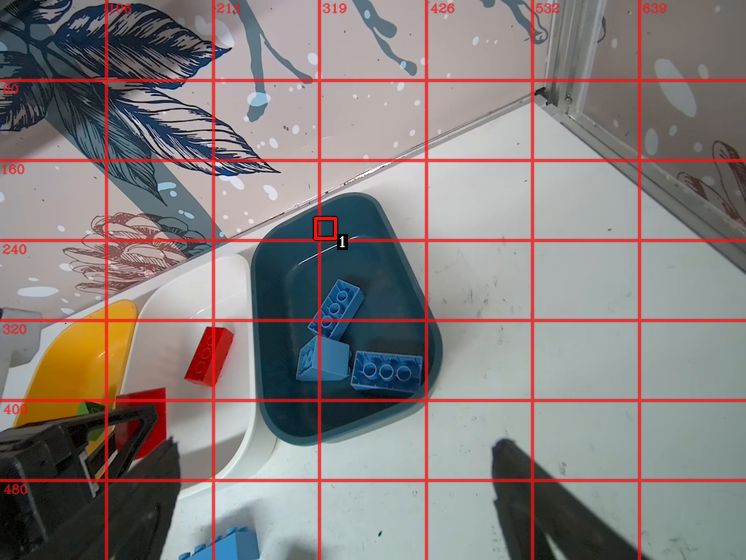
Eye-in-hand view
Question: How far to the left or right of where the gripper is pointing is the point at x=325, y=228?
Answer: Left: 0.009 m

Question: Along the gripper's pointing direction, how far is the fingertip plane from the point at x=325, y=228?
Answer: 0.321 m

